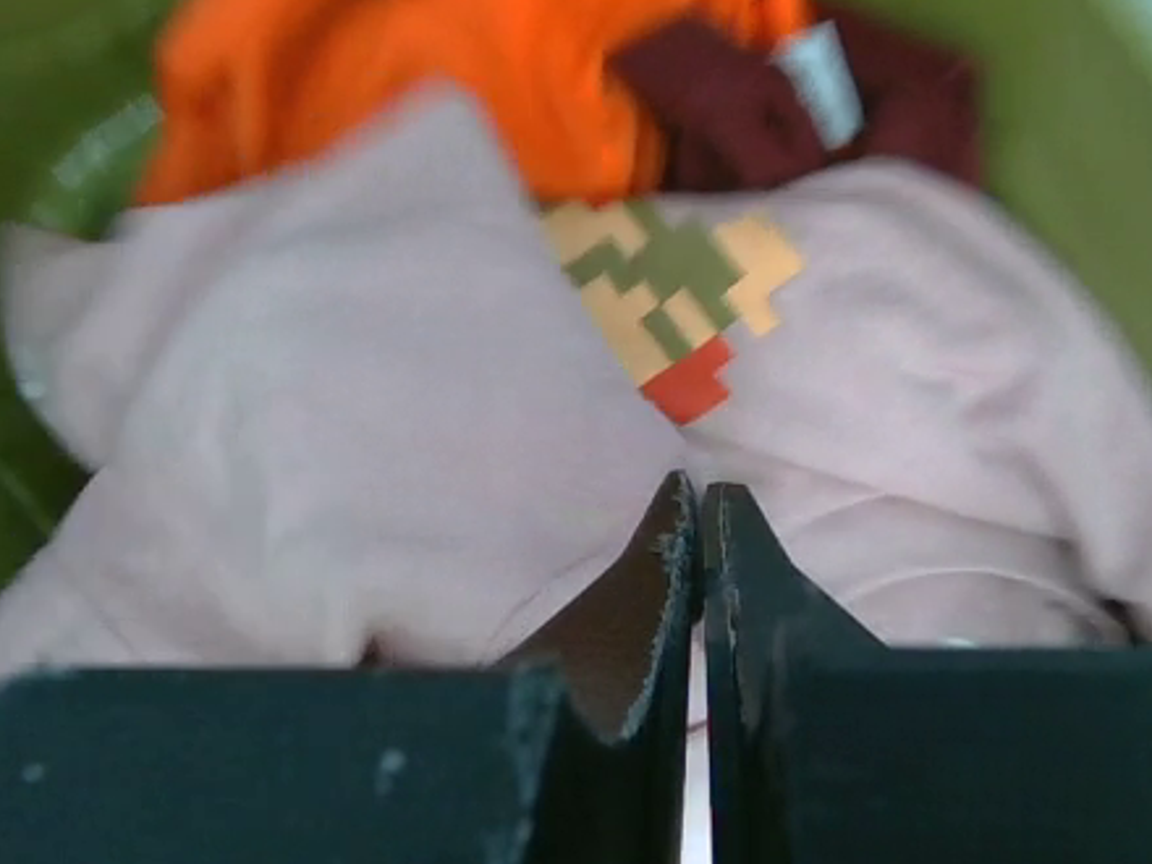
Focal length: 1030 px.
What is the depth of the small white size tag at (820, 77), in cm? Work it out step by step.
True span ≈ 3.2 cm
Endpoints: (798, 33), (851, 138)
Apparent span = √((851 - 798)² + (138 - 33)²) = 118 px
Distance from the camera = focal length × true span / apparent span = 1030 × 3.2 / 118 = 27.9 cm
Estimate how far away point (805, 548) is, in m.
0.268
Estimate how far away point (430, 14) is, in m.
0.265
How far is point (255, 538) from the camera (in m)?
0.219
